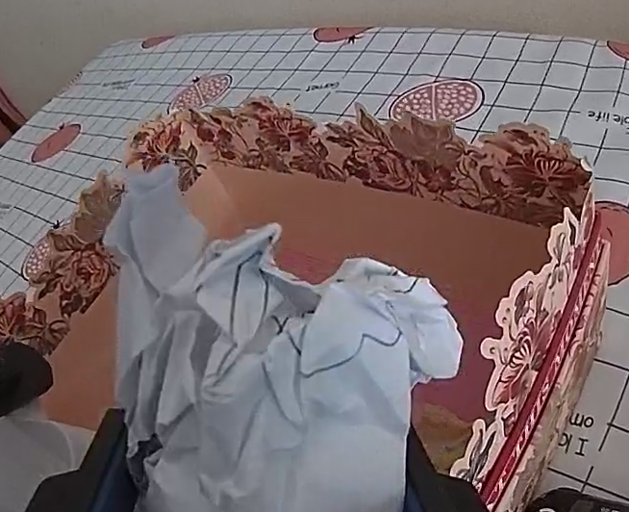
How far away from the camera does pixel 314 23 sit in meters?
0.664

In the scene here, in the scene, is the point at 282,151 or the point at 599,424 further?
the point at 282,151

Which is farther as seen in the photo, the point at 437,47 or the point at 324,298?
the point at 437,47

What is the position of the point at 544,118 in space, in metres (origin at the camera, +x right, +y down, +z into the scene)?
(0.158, -0.093, 0.374)

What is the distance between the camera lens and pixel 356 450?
0.091 meters

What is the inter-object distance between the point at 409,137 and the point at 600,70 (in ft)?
0.810

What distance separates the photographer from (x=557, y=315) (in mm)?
176

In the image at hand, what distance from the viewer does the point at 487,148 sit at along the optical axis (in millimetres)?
214

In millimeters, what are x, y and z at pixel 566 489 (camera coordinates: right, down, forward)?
(105, 93, 212)

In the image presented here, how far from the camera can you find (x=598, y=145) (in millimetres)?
343

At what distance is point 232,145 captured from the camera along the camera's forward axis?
31.5cm

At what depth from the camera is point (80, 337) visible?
0.968 ft

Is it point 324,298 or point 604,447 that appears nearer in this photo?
point 324,298

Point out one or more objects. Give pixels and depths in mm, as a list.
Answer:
- open floral cardboard box (545, 362): 174 mm

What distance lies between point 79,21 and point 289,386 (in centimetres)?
105.2

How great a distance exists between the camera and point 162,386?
9.7 cm

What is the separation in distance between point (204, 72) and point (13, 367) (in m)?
0.507

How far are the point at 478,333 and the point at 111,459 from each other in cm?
22.8
